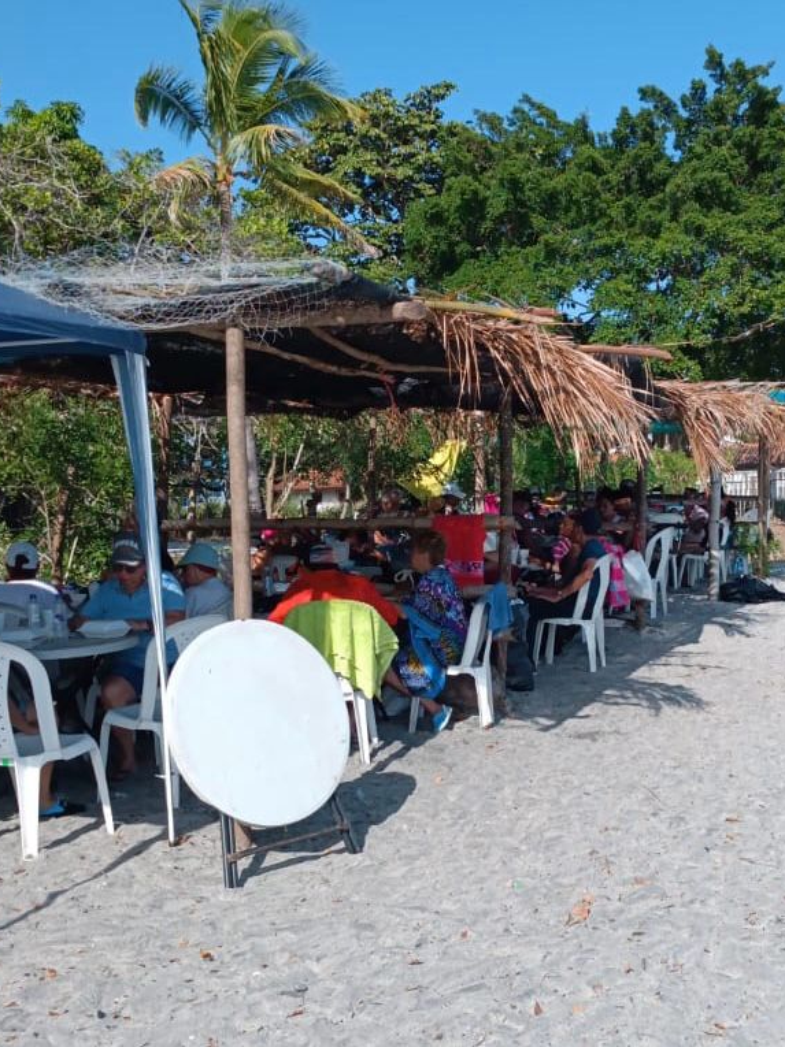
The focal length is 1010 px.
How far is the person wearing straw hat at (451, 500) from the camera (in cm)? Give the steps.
Opposite edges: (453, 480), (453, 515)
True span ~ 36.9 cm
Span in pixels = 515 - 480 = 35 px
Depth = focal length * true span / span in pixels = 1010 * 36.9 / 35 = 1064.8 cm
